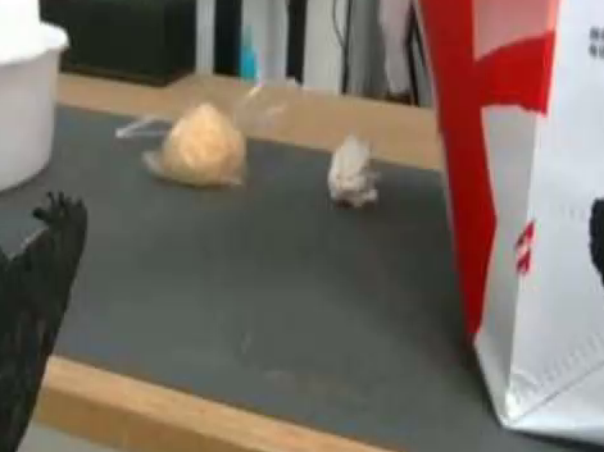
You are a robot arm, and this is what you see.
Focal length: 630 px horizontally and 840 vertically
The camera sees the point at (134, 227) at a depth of 51.5 cm.
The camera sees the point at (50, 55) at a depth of 53.7 cm.
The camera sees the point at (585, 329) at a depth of 32.0 cm.
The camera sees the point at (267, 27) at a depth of 146.9 cm.
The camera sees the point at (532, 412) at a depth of 33.7 cm.
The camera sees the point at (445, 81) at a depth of 37.6 cm.
